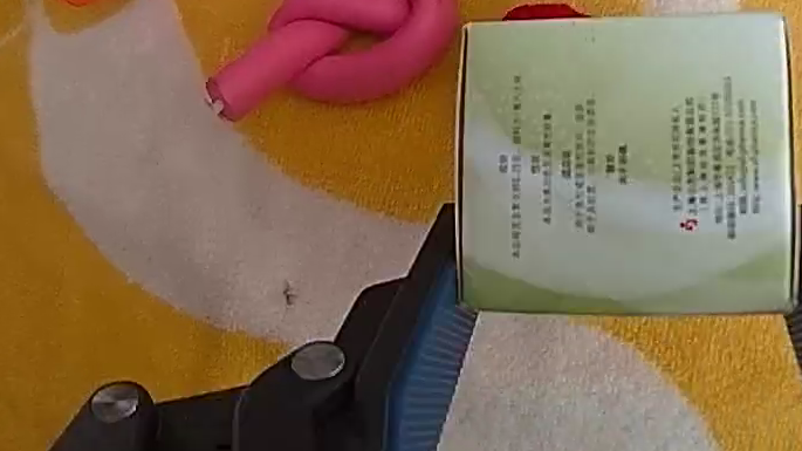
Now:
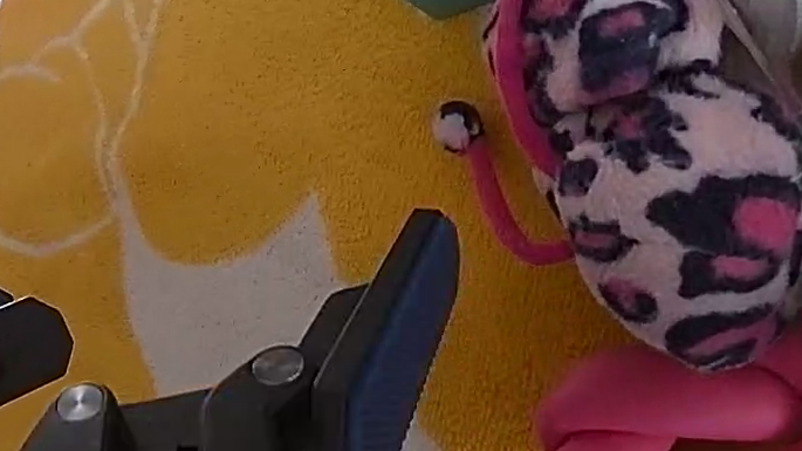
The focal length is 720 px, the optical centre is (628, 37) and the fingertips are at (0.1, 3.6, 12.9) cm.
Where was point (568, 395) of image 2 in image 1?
[282, 5]
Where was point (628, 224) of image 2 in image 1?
out of view
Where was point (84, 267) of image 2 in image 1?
out of view
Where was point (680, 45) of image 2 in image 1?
out of view
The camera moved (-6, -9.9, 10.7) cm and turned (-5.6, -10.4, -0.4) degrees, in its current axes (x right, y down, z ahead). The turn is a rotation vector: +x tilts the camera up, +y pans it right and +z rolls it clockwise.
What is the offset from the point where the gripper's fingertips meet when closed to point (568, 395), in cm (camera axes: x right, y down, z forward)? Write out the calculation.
Same point in image 1: (282, 5)
Lens distortion: too large to triangulate
Depth by eye ≈ 12.2 cm
Right of the camera ≈ -1.1 cm
Down from the camera ≈ 6.7 cm
Offset = (right, down, depth) − fingertips = (-1.1, 6.7, 12.2) − (0.1, 3.6, 12.9) = (-1.2, 3.1, -0.7) cm
Between the fingers? no
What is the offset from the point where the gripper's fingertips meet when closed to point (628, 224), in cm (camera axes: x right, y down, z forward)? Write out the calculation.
Same point in image 1: out of view, so can't triangulate
Depth by eye ≈ 10.4 cm
Right of the camera = (x − centre x) × depth / focal length = (628 − 628) × 10.4 / 720 = 0.0 cm
Down from the camera = (y − centre y) × depth / focal length = (224 − 37) × 10.4 / 720 = 2.7 cm
Offset = (right, down, depth) − fingertips = (0.0, 2.7, 10.4) − (0.1, 3.6, 12.9) = (-0.1, -0.9, -2.5) cm
Between the fingers? maybe
